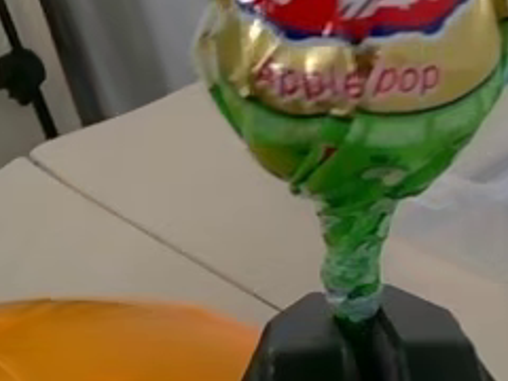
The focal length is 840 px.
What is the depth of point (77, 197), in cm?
62.8
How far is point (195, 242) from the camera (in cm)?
52.5
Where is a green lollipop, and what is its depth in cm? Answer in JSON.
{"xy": [356, 41], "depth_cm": 7.1}
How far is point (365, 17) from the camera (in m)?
0.072
